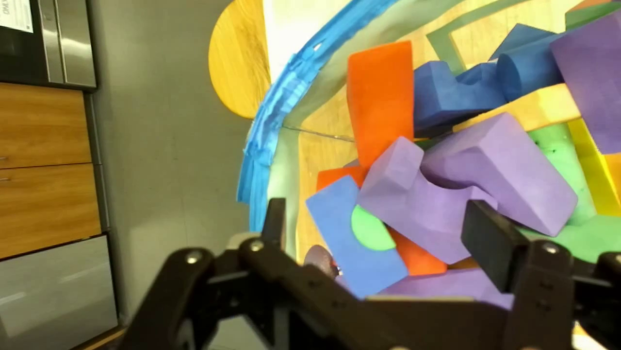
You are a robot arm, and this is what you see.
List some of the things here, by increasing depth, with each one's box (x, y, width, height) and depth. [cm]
- purple foam block: [550, 11, 71, 143]; 20.8 cm
- purple foam block: [421, 113, 156, 123]; 21.1 cm
- purple foam block: [358, 138, 139, 126]; 21.5 cm
- yellow foam block: [453, 84, 128, 48]; 21.7 cm
- orange foam block: [347, 41, 67, 128]; 21.9 cm
- green foam block: [528, 123, 68, 102]; 23.3 cm
- blue foam block: [497, 34, 67, 68]; 23.9 cm
- blue foam block: [414, 61, 93, 69]; 24.0 cm
- blue foam block: [489, 23, 66, 38]; 26.3 cm
- yellow foam block: [568, 119, 53, 97]; 33.1 cm
- wooden cabinet: [0, 164, 101, 94]; 189.5 cm
- wooden cabinet: [0, 83, 91, 86]; 191.9 cm
- stainless steel oven: [0, 0, 97, 89]; 195.4 cm

